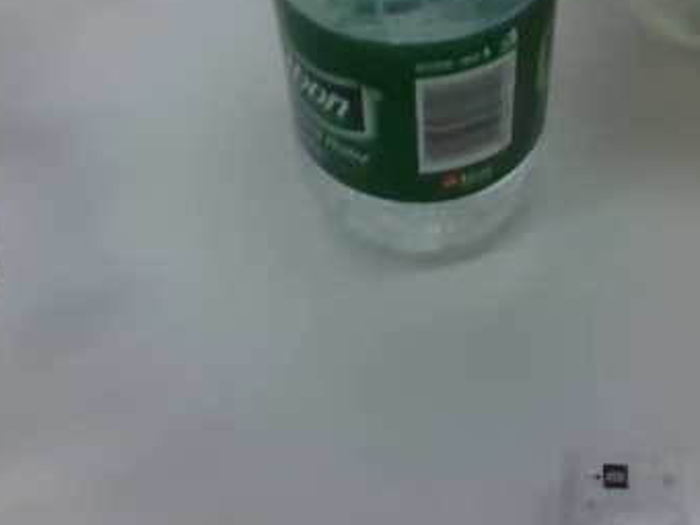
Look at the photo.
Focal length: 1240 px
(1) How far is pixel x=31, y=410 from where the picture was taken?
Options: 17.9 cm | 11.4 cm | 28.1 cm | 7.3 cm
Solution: 28.1 cm
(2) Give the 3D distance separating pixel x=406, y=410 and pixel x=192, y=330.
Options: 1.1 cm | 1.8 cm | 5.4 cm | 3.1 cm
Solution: 5.4 cm
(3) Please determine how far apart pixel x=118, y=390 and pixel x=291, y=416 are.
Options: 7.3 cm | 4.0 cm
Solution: 4.0 cm
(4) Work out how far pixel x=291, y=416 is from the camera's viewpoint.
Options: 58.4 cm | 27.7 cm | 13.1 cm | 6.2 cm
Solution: 27.7 cm
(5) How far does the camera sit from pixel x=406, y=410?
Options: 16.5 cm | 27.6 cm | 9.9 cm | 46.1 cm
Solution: 27.6 cm
